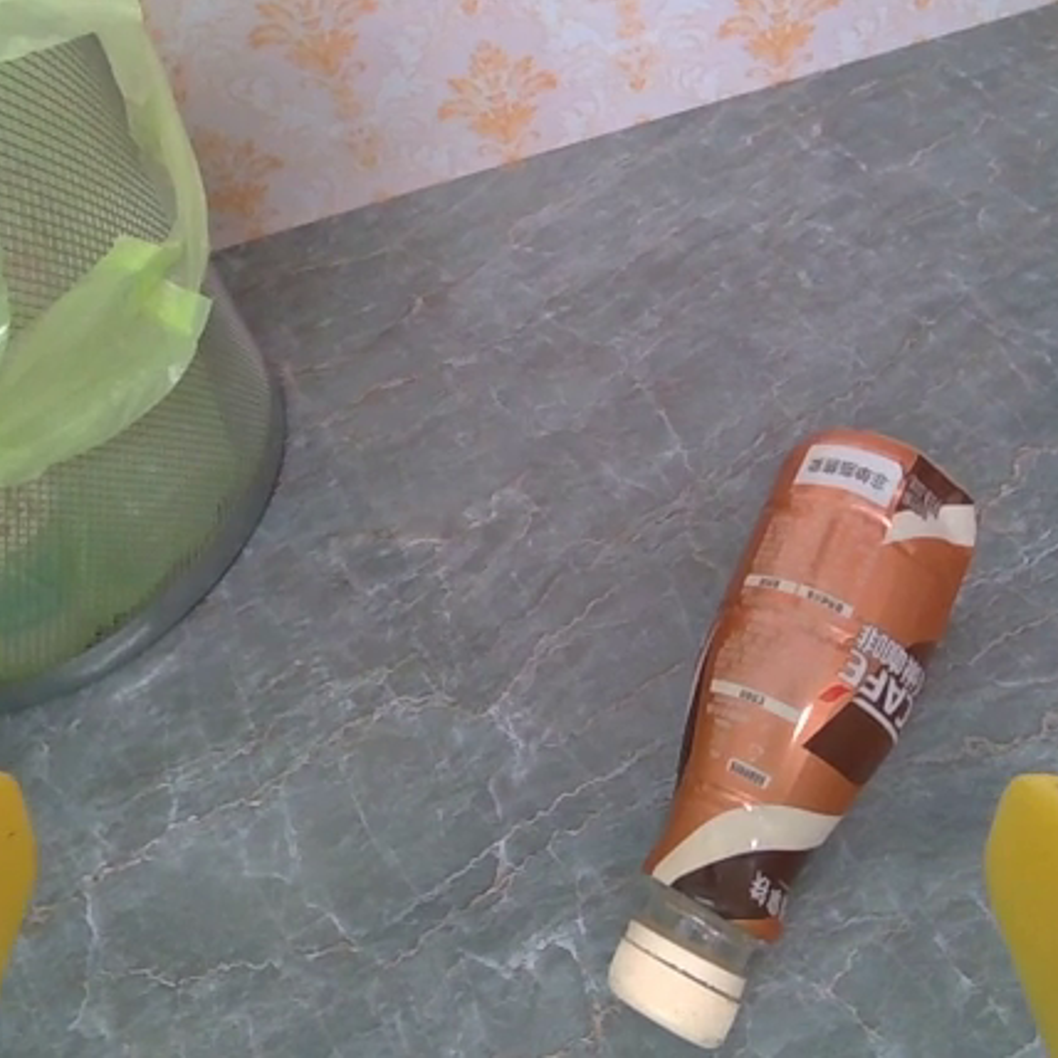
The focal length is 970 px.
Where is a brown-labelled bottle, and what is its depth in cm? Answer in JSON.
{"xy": [819, 663], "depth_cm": 24.8}
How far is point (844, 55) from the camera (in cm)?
48.6
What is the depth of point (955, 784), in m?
0.27
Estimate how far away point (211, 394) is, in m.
0.36
